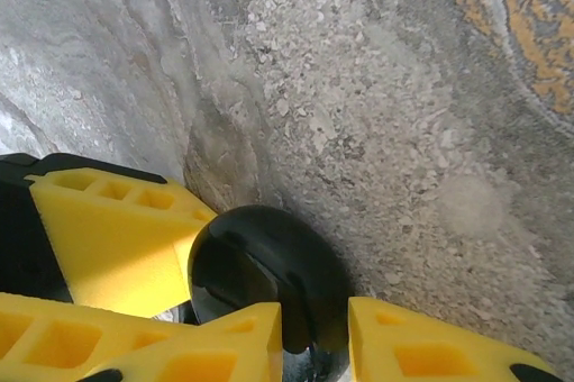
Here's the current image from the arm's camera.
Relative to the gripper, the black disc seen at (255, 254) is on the left.
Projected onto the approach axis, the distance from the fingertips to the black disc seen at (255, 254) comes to 0.4 in.
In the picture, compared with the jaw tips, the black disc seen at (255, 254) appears higher.
